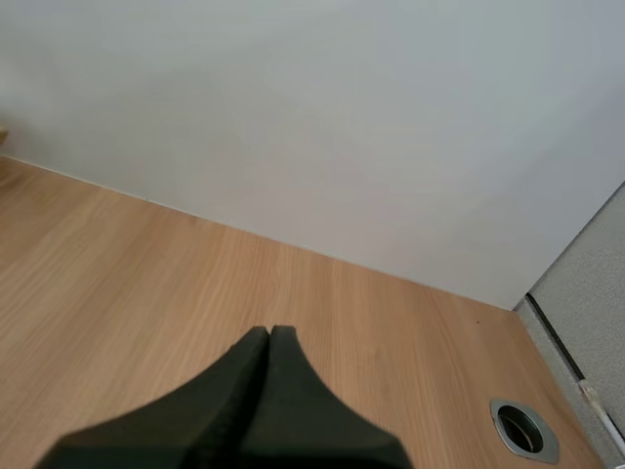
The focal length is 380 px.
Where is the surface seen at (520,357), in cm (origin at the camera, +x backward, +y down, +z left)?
(-54.8, 17.3, -30.1)

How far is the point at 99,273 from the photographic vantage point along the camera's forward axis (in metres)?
0.413

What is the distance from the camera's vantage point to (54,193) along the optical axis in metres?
0.487

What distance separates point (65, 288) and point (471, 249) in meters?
0.524

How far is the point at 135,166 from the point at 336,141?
27.5 centimetres

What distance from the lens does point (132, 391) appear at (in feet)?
1.064

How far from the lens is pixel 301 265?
0.545 m

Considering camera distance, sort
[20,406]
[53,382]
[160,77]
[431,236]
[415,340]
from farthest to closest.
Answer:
1. [431,236]
2. [415,340]
3. [160,77]
4. [53,382]
5. [20,406]

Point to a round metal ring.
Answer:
[524, 430]

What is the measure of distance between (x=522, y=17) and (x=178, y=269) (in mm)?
475

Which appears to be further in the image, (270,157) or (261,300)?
(270,157)

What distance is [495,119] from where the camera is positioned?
457 mm

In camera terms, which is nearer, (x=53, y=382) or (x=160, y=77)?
(x=53, y=382)

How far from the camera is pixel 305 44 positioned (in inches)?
16.50

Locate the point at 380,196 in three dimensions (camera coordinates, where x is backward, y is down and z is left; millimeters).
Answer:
(-523, -57, -90)

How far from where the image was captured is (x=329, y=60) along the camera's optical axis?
42.7cm

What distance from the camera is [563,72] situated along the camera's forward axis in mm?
425

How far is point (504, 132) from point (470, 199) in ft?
0.320
